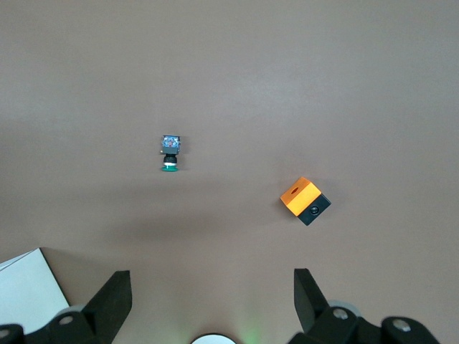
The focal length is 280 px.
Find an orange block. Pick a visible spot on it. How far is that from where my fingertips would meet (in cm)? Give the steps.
Where the fingertips would meet: at (212, 274), depth ≈ 16.4 cm
Orange block: at (303, 193), depth ≈ 57.1 cm
Forward = object depth - fingertip depth = 57.1 - 16.4 = 40.7 cm
Right of the fingertips ≈ 16.0 cm
Down from the fingertips ≈ -1.9 cm
Distance = √(forward² + right² + down²) = √(40.7² + 16.0² + (-1.9)²) = 43.8 cm
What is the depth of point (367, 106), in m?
0.617
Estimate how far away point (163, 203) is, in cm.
64.9
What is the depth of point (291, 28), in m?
0.590
